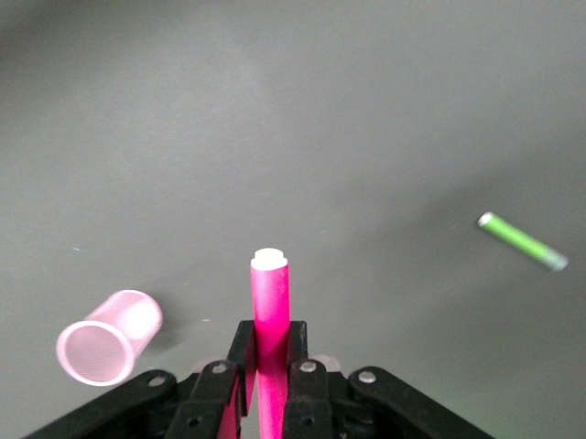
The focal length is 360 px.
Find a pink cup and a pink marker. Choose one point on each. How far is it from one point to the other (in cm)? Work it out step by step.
Pink cup: pixel (101, 347), depth ≈ 48.4 cm
Pink marker: pixel (269, 269), depth ≈ 14.4 cm
Gap across the image ≈ 29.9 cm
Depth gap = 48.4 - 14.4 = 34.0 cm
Straight-line distance = sqrt(gap across the image^2 + depth gap^2) = sqrt(29.9^2 + 34.0^2) = 45.3 cm
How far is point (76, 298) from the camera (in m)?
0.517
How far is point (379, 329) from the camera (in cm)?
51.4
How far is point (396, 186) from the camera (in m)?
0.460
